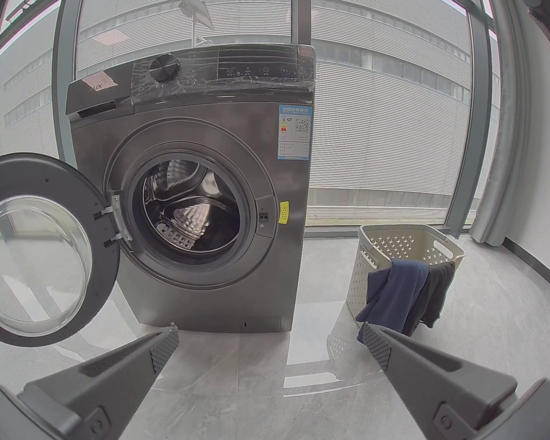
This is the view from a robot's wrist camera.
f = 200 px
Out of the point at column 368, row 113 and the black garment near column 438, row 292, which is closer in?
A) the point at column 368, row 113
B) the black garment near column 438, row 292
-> B
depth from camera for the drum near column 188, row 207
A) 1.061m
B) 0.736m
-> B
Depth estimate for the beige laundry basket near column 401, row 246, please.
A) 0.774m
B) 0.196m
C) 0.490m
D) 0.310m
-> A
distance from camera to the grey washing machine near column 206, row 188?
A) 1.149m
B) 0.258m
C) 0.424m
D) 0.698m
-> D
